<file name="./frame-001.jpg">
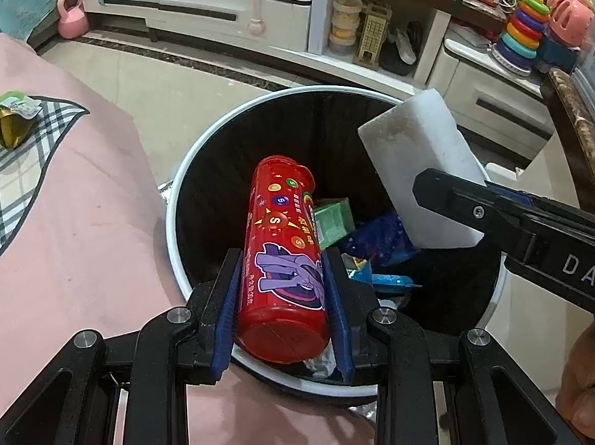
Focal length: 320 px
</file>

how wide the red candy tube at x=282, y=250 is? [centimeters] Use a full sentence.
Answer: From the image, the width of the red candy tube at x=282, y=250 is estimated at 2.6 cm.
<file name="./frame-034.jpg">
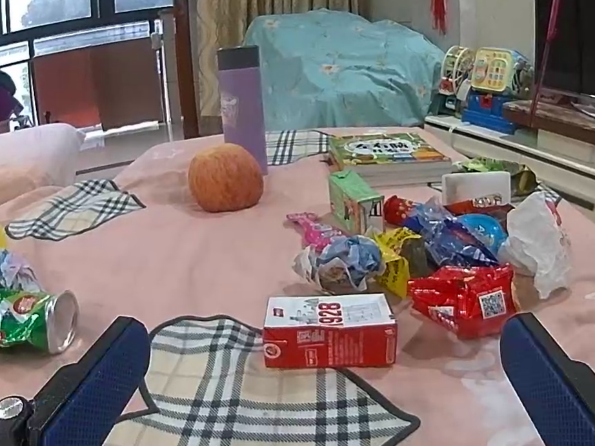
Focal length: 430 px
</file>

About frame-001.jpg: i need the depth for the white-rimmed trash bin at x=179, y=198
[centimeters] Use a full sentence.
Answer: Seen from the camera, the white-rimmed trash bin at x=179, y=198 lies at a depth of 17.0 cm.
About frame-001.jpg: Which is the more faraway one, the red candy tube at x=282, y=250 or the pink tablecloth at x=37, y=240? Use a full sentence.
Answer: Of the red candy tube at x=282, y=250 and the pink tablecloth at x=37, y=240, the one sitting further away is the pink tablecloth.
